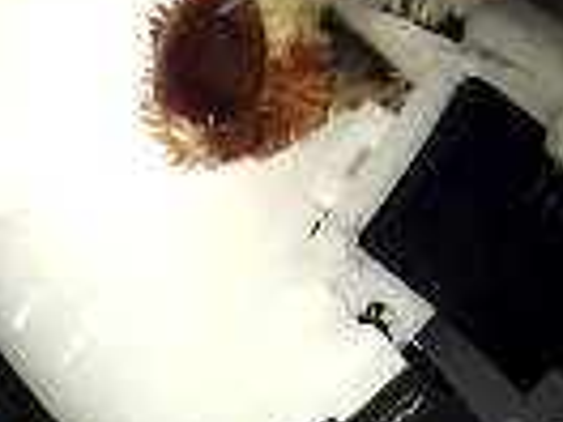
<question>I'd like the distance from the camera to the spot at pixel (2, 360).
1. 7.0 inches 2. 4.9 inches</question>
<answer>1.</answer>
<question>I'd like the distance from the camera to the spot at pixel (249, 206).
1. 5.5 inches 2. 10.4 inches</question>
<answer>1.</answer>
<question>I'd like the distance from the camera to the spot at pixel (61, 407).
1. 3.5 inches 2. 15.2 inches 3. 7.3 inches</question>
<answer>3.</answer>
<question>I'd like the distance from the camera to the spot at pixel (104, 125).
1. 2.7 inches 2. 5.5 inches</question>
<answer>2.</answer>
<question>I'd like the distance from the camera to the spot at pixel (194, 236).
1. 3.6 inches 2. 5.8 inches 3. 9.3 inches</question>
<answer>2.</answer>
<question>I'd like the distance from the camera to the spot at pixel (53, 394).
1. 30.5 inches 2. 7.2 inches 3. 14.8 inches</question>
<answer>2.</answer>
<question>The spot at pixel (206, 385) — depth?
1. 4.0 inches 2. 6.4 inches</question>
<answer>2.</answer>
